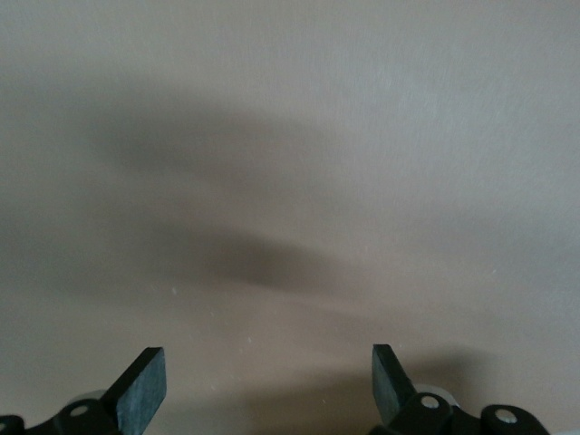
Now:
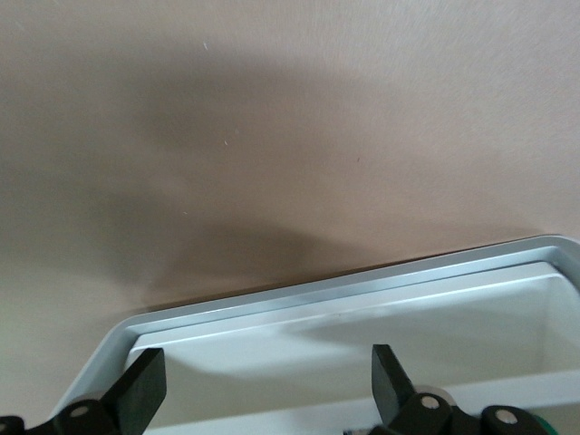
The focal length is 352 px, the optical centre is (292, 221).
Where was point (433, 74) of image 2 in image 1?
hidden
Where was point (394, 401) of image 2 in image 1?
on the gripper
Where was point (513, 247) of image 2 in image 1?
out of view
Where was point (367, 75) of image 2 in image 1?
hidden
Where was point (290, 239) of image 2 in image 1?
out of view
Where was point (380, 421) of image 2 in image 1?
on the gripper
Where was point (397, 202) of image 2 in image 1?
out of view
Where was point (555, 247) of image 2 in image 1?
out of view
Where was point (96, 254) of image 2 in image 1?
out of view
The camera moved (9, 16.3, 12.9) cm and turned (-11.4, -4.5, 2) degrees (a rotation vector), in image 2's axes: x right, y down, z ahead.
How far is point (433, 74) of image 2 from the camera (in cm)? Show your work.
In image 1: hidden, so can't triangulate
Depth by eye ~ 16.2 cm
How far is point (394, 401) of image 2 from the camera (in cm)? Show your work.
In image 1: it moves with the camera, so can't triangulate
Depth by eye ~ 11.5 cm
